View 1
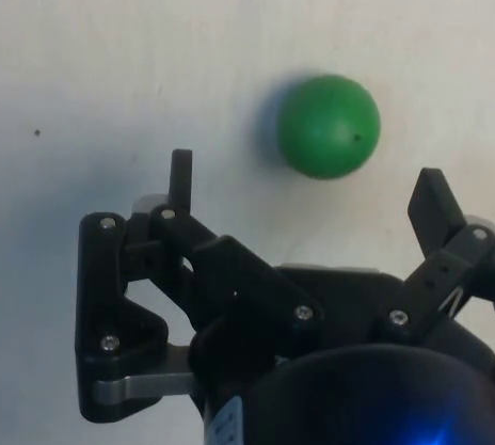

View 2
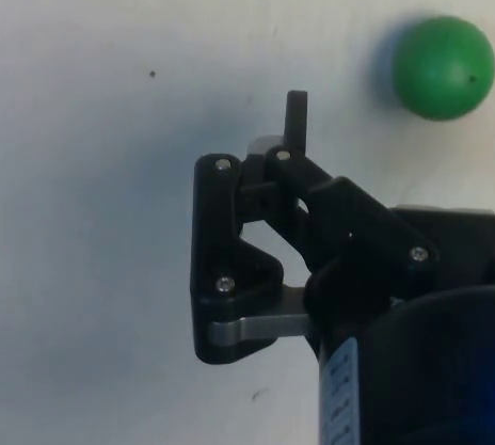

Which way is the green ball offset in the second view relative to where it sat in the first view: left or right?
right
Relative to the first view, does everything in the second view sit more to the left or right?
right
